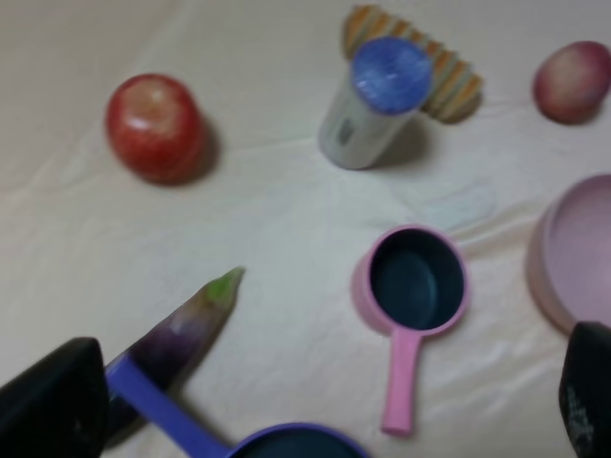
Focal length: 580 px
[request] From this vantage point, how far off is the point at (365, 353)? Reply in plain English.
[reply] Judging by eye, the point at (365, 353) is 481 mm from the camera.
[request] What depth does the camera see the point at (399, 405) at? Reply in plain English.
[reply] Measured from the camera, the point at (399, 405) is 411 mm away.
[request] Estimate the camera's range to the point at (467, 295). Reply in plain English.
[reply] In camera coordinates, the point at (467, 295) has a depth of 456 mm.
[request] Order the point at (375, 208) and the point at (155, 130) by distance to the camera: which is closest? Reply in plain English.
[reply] Depth-wise, of the point at (375, 208) and the point at (155, 130), the nearer is the point at (155, 130).
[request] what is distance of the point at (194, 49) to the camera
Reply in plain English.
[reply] The estimated depth of the point at (194, 49) from the camera is 537 mm.
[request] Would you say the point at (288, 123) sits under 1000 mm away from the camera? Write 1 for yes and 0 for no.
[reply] 1
